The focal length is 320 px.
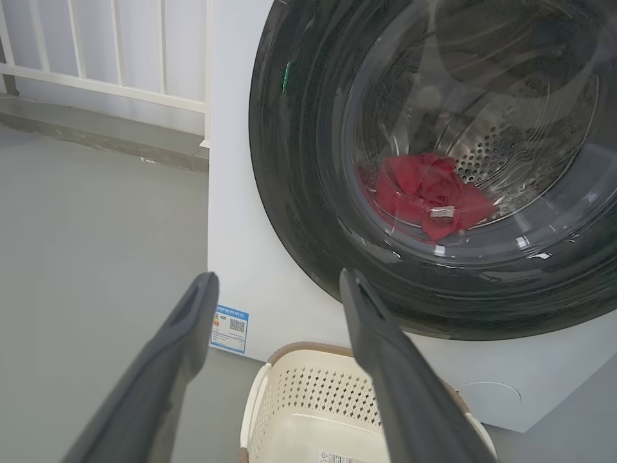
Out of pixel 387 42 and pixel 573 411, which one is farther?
pixel 573 411

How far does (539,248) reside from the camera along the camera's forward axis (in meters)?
0.362

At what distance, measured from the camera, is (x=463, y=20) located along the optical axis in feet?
0.952

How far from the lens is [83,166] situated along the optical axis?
39.09 inches

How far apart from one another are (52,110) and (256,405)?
1336 millimetres

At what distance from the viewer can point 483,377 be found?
46.7 centimetres

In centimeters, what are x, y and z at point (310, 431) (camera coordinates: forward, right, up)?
(47.9, 0.3, -30.7)

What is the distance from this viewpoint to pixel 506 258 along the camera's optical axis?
1.244 ft

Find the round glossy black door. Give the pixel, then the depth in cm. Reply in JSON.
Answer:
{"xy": [295, 193], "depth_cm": 33.8}

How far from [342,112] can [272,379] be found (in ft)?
1.160

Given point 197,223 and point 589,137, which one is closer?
point 589,137

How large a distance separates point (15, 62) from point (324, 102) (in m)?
1.327

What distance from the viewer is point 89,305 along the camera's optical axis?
1.910 ft

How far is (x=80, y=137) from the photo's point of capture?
1.041 m

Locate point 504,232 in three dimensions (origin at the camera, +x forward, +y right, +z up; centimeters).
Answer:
(40.0, 24.6, -0.1)

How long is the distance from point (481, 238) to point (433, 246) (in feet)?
0.194

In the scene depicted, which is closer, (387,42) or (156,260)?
(387,42)

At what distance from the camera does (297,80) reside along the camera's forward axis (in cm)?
28.5
